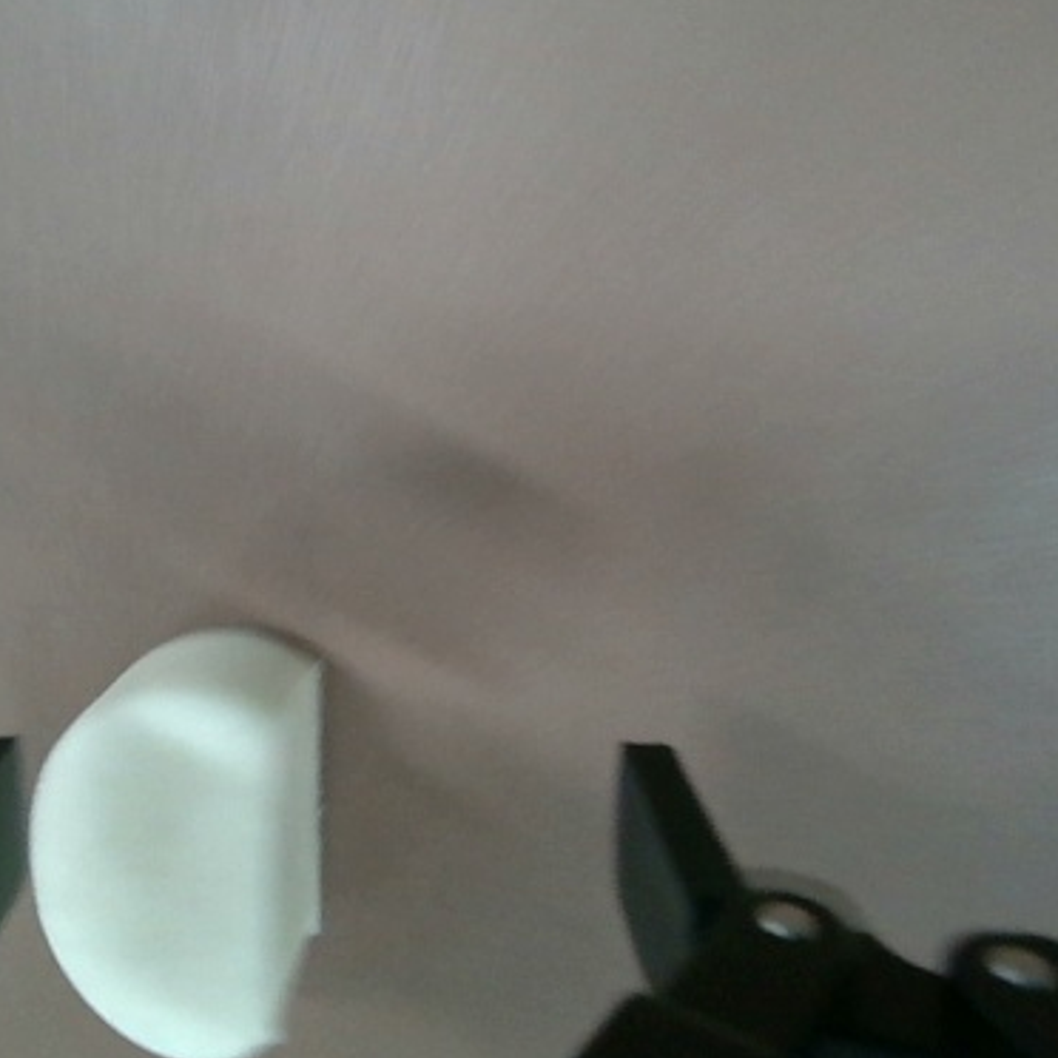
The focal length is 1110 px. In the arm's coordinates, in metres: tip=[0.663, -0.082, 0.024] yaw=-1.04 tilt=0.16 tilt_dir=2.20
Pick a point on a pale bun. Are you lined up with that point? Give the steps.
Pale bun: pixel (177, 846)
Going straight down, the gripper lands at: (350, 744)
Offset right in the picture ≈ -0.021 m
Offset up in the picture ≈ -0.005 m
Picture right, in the arm's axes = (cos(yaw), sin(yaw)) = (cos(-1.04), sin(-1.04)) = (0.506, -0.862)
Picture up, in the arm's axes = (-sin(yaw), cos(yaw)) = (0.862, 0.506)
Move = offset right × picture right + offset up × picture up = -0.021 × (0.506, -0.862) + (-0.005) × (0.862, 0.506) = (-0.015, 0.016) m
Target = tip + move = (0.663, -0.082) + (-0.015, 0.016) = (0.648, -0.066) m
Length of the move = √((-0.015)² + 0.016²) = 0.022 m
Lined up (within 0.02 m)? 0.022 ≥ 0.02, so no
